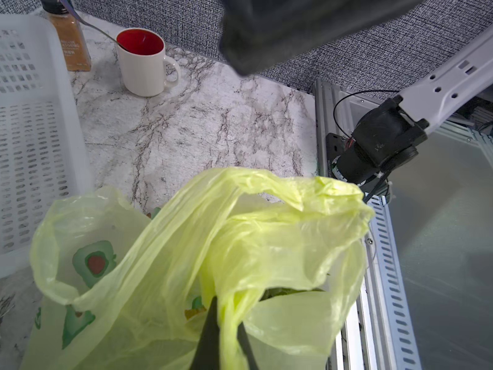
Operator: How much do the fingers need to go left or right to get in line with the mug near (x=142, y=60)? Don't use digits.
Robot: left by thirteen centimetres
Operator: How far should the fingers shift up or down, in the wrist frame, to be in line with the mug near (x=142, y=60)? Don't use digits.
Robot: up by eleven centimetres
